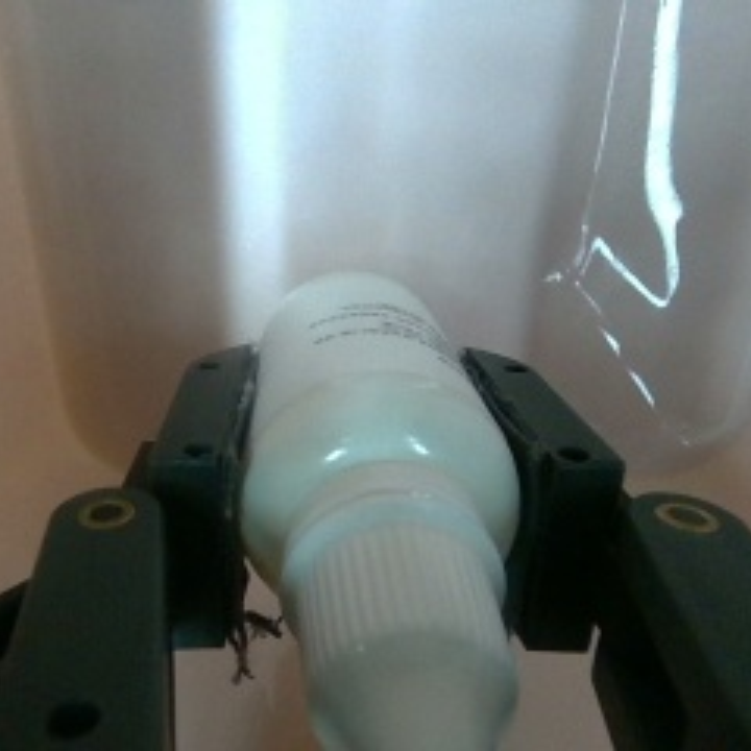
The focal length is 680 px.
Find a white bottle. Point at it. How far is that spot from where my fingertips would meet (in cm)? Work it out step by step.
Where the fingertips would meet: pixel (340, 414), depth ≈ 11.2 cm
White bottle: pixel (383, 477), depth ≈ 7.1 cm
Forward = object depth - fingertip depth = 7.1 - 11.2 = -4.1 cm
Right of the fingertips ≈ 0.1 cm
Down from the fingertips ≈ 0.4 cm
Distance = √(forward² + right² + down²) = √((-4.1)² + 0.1² + 0.4²) = 4.1 cm
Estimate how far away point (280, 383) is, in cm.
8.7
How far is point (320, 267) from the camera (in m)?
0.129
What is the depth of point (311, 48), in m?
0.112
